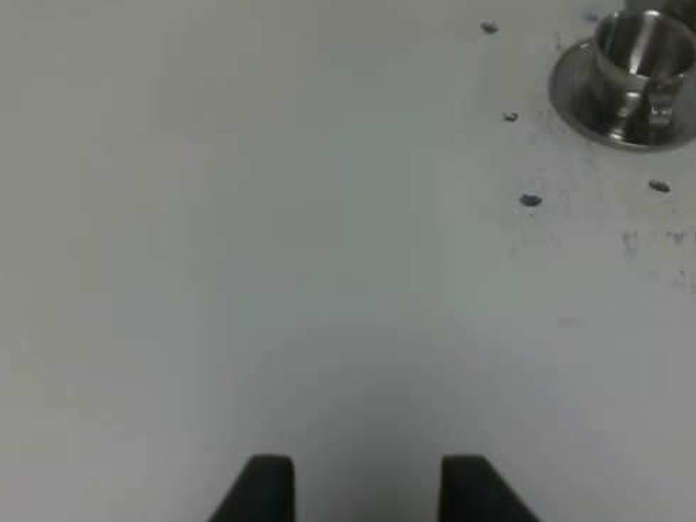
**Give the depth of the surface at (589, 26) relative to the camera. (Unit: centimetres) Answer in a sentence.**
The surface at (589, 26) is at a depth of 54.9 centimetres.

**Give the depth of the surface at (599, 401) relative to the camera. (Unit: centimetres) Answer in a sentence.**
The surface at (599, 401) is at a depth of 39.4 centimetres.

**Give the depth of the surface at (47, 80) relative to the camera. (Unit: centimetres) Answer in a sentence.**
The surface at (47, 80) is at a depth of 51.4 centimetres.

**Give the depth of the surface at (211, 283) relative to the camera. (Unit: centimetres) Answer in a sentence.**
The surface at (211, 283) is at a depth of 43.1 centimetres.

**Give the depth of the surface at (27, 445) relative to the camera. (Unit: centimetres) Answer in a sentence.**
The surface at (27, 445) is at a depth of 37.9 centimetres.

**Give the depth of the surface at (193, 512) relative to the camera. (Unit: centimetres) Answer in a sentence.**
The surface at (193, 512) is at a depth of 36.3 centimetres.

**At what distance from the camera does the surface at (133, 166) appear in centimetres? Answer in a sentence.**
From the lens, the surface at (133, 166) is about 47.6 centimetres away.

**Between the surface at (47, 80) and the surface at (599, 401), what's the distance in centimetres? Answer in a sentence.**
A straight line from the surface at (47, 80) to the surface at (599, 401) would be 35.7 centimetres long.

